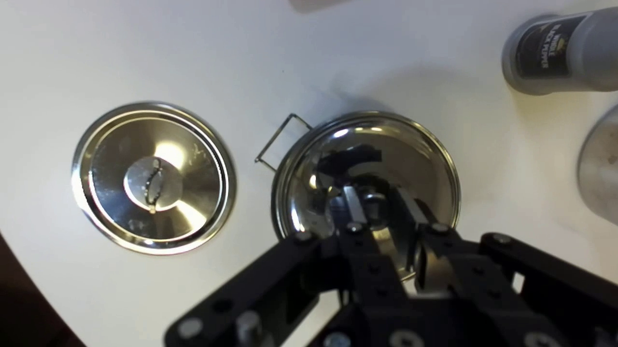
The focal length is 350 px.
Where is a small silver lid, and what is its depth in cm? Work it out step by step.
Location: (153, 179)
Opposite edges: (91, 125), (216, 231)
Size in pixels = √((216 − 91)² + (231 − 125)²) = 164 px
Actual size ≈ 10.1 cm
Distance from the camera = focal length × actual size ÷ size in pixels = 350 × 10.1 ÷ 164 = 21.6 cm
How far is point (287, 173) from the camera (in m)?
0.193
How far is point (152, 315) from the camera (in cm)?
26.3
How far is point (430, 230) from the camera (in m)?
0.129
